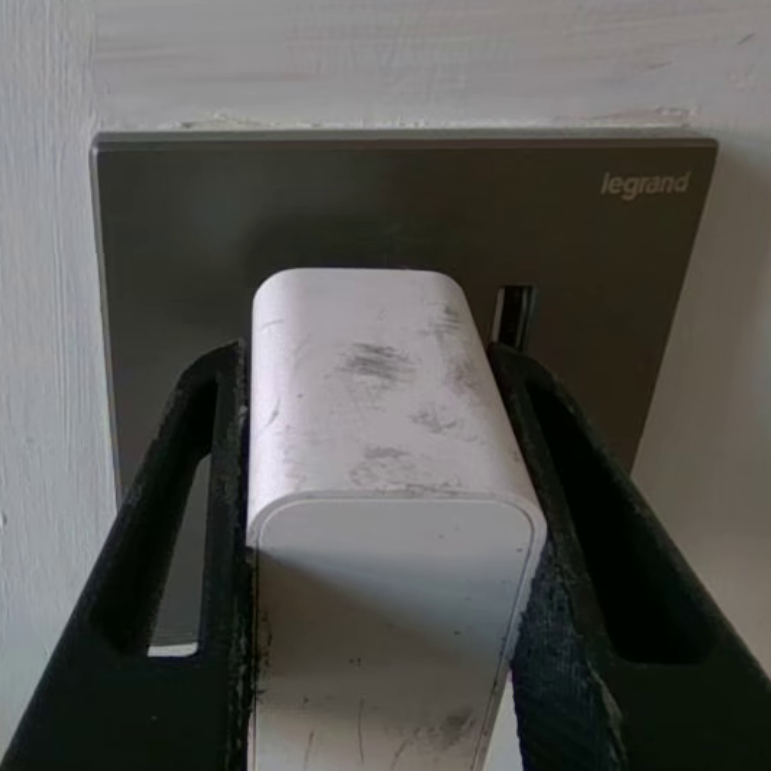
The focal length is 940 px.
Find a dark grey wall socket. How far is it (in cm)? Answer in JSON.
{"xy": [551, 217], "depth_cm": 13.0}
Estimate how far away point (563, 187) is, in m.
0.128
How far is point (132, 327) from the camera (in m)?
0.131
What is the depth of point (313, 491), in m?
0.089
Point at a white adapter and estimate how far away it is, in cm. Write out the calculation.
Position in the image: (397, 531)
Edge pixels: (249, 543), (543, 543)
Size in pixels = 543 - 249 = 294 px
Physical size ≈ 2.9 cm
Depth = focal length × physical size / size in pixels = 940 × 2.9 / 294 = 9.3 cm
